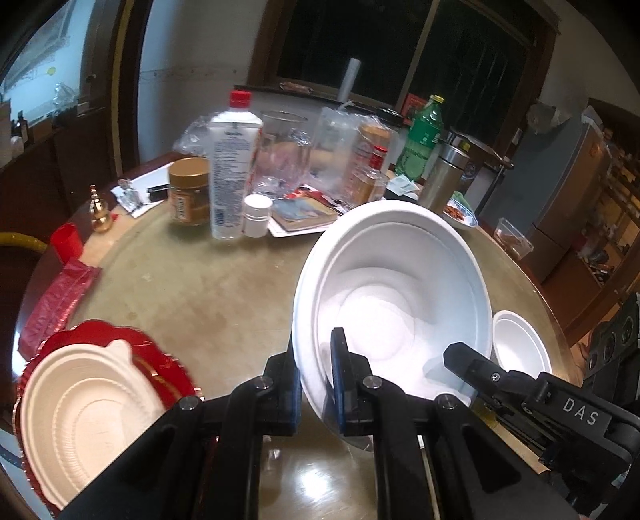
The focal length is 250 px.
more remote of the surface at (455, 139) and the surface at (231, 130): the surface at (455, 139)
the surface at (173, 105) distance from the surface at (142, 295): 156.4 cm
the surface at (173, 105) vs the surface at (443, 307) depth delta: 97.1 cm
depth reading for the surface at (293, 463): 17.3 cm
